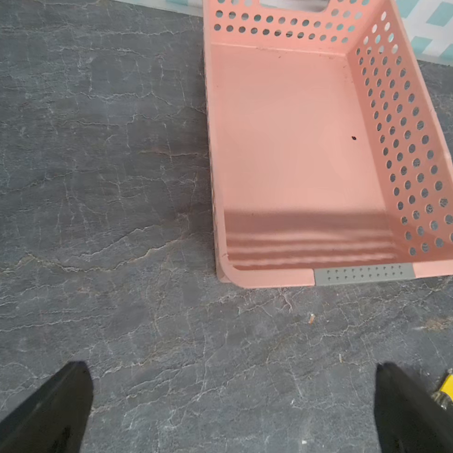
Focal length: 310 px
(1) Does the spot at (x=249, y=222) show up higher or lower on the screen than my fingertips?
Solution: higher
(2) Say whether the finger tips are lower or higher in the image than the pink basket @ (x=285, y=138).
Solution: lower
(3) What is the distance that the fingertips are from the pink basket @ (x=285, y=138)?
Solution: 11.3in
